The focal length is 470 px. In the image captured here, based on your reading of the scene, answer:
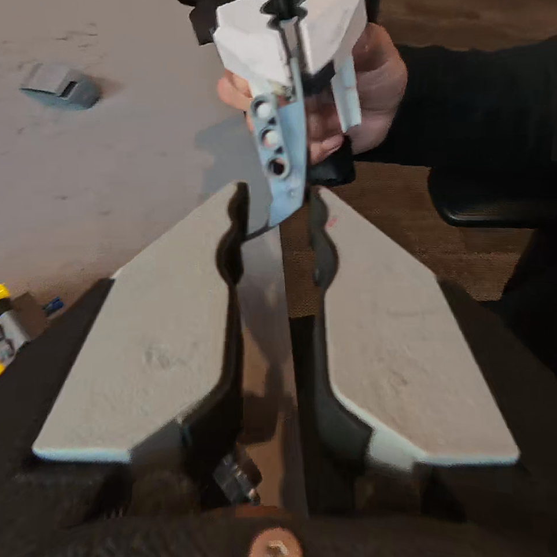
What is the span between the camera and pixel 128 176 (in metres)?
0.303

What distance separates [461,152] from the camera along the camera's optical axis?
0.343 metres

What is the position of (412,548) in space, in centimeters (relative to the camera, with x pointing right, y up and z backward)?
(1.5, -2.9, -5.4)

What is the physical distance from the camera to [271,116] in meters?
0.122

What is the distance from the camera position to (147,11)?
41.4 centimetres

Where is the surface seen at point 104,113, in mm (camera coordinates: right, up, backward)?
(-128, 123, -333)

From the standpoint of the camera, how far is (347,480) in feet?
0.776

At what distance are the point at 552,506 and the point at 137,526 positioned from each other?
1.98 inches

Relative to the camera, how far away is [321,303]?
9.1cm

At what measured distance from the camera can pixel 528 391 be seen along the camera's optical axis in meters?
0.074

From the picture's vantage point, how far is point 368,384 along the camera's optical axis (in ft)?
0.247

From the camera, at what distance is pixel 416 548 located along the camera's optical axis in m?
0.054

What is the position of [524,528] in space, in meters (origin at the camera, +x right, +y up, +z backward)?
(0.030, -0.029, -0.059)
